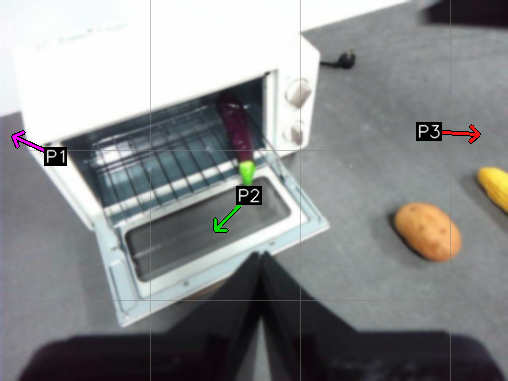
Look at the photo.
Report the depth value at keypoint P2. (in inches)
I'd say 21.5 inches.
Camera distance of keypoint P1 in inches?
Its depth is about 26.7 inches.
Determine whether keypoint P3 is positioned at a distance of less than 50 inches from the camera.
Yes
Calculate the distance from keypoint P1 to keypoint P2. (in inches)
They're about 17.6 inches apart.
